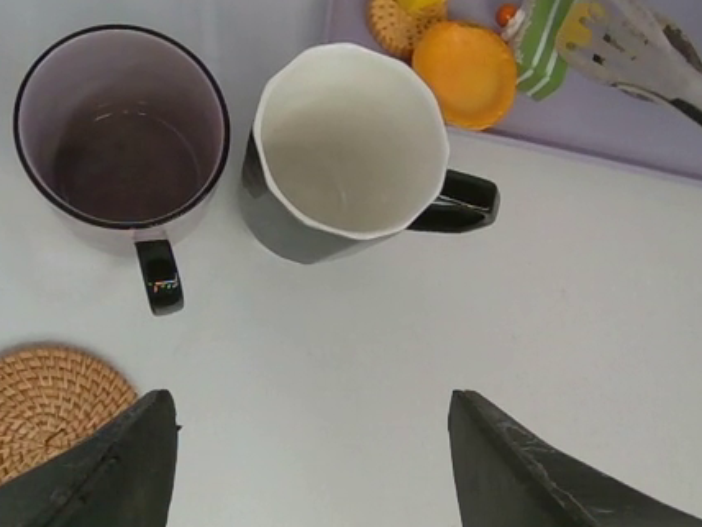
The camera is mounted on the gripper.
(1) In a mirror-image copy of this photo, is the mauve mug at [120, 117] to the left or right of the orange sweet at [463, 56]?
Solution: right
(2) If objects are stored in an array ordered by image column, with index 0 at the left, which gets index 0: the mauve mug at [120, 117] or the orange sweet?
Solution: the mauve mug
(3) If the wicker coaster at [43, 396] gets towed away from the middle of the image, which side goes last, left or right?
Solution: right
